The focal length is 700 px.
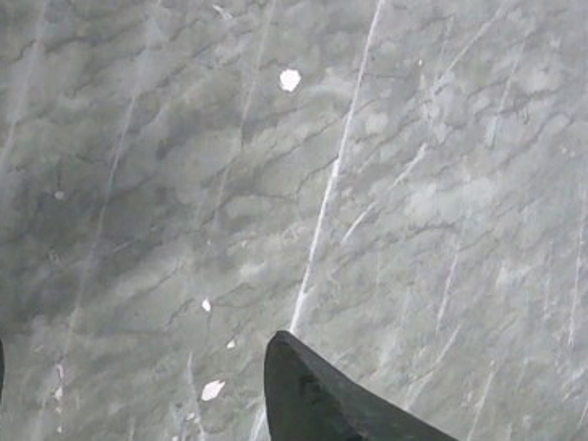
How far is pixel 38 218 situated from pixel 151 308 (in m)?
0.044

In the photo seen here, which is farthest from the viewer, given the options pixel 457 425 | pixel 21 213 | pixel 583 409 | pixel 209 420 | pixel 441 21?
pixel 583 409

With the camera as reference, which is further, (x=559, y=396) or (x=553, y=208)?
(x=559, y=396)

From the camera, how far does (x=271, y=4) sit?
0.195 m

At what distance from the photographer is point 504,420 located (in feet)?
1.108

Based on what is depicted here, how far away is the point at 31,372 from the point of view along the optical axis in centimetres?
16.9

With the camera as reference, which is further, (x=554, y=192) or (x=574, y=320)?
(x=574, y=320)

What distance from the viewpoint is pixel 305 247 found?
225mm

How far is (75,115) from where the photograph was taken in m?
0.163

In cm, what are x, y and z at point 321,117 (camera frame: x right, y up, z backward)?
(0.7, 3.1, -21.7)

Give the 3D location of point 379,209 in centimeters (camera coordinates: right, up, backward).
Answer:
(2.7, 0.3, -24.5)

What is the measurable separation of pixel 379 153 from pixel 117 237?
0.098m

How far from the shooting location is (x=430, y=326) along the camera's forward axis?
280mm

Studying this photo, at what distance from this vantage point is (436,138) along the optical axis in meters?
0.256

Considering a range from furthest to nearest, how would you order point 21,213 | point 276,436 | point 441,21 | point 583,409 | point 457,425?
point 583,409, point 457,425, point 441,21, point 21,213, point 276,436

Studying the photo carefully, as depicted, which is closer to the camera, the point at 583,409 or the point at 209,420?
the point at 209,420

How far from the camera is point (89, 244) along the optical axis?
6.81 inches

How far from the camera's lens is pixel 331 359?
24.6 centimetres

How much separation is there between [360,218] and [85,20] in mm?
115

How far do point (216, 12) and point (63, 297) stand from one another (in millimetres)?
83

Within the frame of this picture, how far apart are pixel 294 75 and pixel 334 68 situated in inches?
0.61

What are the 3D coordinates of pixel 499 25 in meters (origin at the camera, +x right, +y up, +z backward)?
(0.069, 0.067, -0.264)

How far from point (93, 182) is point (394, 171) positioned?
0.366 ft
